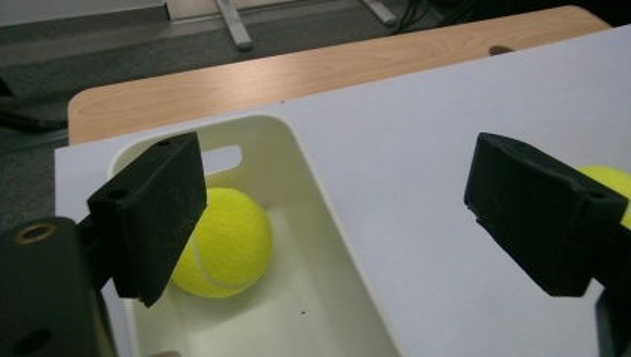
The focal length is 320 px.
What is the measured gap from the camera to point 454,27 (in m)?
0.494

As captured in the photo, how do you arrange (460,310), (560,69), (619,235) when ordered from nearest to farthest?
(619,235) < (460,310) < (560,69)

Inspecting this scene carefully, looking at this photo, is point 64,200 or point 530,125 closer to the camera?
point 64,200

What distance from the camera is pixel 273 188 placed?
228mm

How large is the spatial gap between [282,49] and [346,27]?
0.406 meters

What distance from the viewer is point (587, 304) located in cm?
23.9

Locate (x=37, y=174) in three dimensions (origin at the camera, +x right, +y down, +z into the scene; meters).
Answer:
(-0.874, -0.010, 1.011)

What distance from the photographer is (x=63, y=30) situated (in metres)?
1.432

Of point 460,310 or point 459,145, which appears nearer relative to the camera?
point 460,310

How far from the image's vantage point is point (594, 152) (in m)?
0.337

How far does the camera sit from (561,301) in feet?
0.780

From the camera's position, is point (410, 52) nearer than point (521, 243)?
No

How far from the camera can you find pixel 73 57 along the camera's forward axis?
53.03 inches

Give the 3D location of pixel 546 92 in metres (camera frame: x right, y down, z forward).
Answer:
(0.285, -0.104, 0.390)

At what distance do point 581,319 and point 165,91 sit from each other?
1.407ft

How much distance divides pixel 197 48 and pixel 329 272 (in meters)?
1.517

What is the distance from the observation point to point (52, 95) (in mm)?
1215

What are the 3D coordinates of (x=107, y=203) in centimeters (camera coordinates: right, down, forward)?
(-4.1, 0.5, 6.3)

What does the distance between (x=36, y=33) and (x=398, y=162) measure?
1816 mm

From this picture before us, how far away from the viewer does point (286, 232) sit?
0.787 ft

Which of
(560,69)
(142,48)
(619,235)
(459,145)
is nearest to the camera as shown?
(619,235)

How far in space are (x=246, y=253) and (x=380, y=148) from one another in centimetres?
17.4

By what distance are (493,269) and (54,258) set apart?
0.271 m
